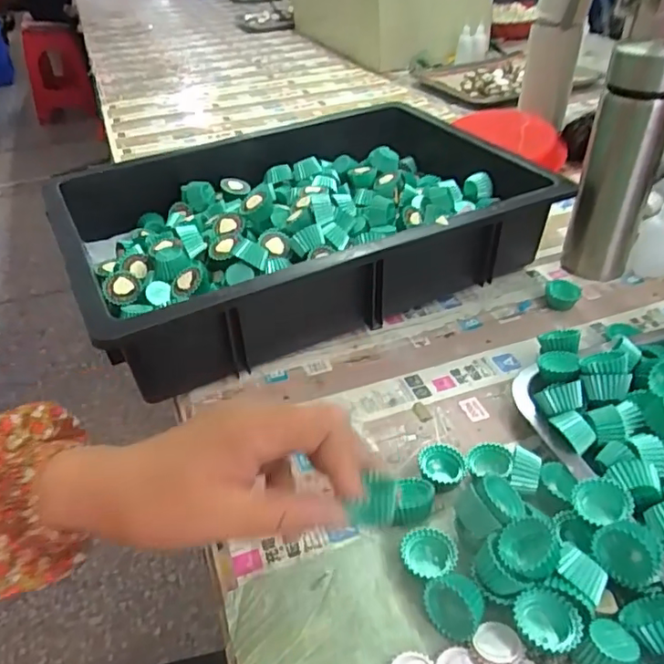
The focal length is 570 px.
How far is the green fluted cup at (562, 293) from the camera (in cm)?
53.1
